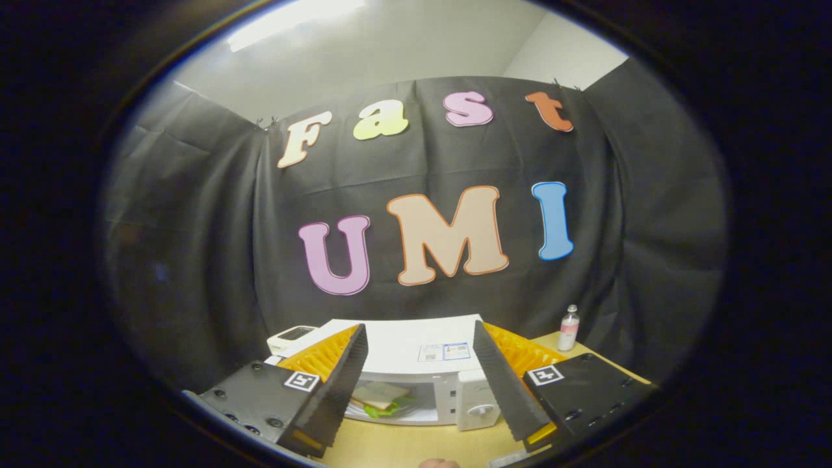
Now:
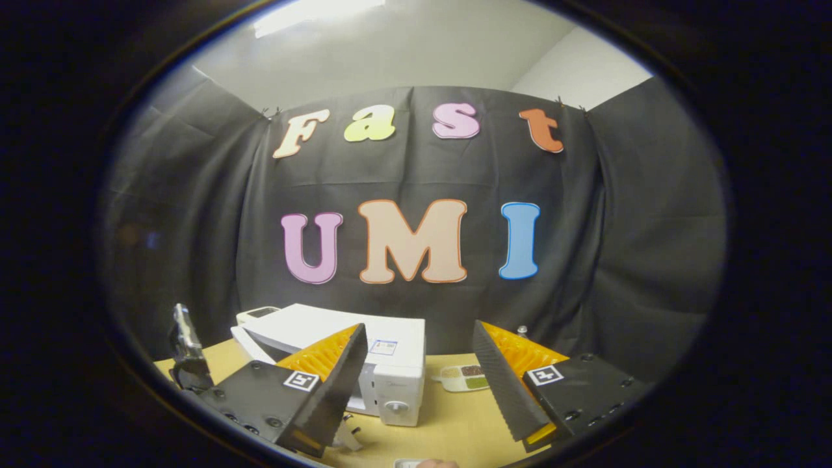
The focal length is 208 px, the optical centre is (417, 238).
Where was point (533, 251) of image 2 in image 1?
[567, 229]
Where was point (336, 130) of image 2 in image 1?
[343, 130]
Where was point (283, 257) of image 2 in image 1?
[306, 271]
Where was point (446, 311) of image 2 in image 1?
[493, 303]
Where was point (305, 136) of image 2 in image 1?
[310, 141]
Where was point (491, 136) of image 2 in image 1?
[506, 120]
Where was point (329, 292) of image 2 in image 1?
[364, 301]
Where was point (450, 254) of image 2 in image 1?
[489, 242]
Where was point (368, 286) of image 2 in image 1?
[407, 289]
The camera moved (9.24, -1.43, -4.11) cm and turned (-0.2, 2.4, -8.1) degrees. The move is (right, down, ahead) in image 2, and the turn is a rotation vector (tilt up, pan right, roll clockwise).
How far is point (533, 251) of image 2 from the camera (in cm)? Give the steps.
Match in image 1: (567, 229)
Lens distortion: too large to triangulate
Estimated depth ≈ 67.0 cm
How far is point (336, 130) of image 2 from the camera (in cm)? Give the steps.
Match in image 1: (343, 130)
Lens distortion: too large to triangulate
Estimated depth ≈ 74.3 cm
